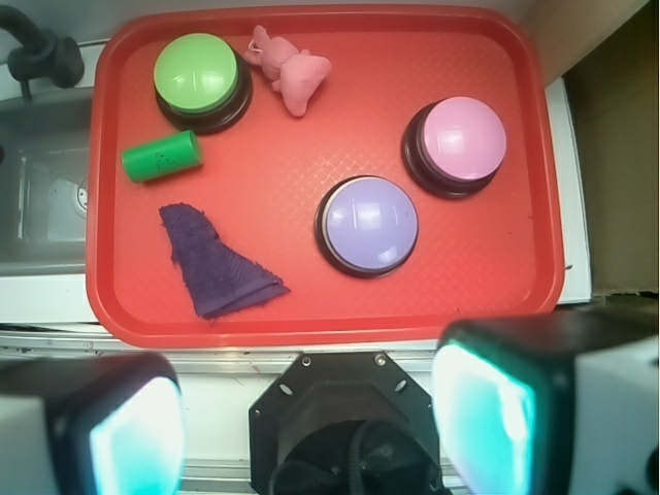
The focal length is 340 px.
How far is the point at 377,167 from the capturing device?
0.319 meters

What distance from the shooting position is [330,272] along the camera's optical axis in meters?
0.308

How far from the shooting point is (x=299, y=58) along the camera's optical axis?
0.971 ft

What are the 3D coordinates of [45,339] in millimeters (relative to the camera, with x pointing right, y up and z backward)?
(-256, -84, -306)

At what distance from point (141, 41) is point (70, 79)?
0.080 metres

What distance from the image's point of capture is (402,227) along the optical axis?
0.917 feet

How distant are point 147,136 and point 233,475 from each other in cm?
32.1

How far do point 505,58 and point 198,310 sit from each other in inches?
15.27

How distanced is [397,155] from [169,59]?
224 mm

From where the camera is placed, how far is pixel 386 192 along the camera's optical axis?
280 mm

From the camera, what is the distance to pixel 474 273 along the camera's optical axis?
0.312 m

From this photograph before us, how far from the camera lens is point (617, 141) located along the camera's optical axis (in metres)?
0.290

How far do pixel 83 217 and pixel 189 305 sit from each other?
0.449 feet

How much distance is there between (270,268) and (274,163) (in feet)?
0.322

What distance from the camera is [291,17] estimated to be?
12.49 inches

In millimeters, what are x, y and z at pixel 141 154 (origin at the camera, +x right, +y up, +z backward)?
(-151, 86, -292)

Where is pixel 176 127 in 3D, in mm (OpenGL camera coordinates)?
(-129, 118, -315)

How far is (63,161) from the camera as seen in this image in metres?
0.318
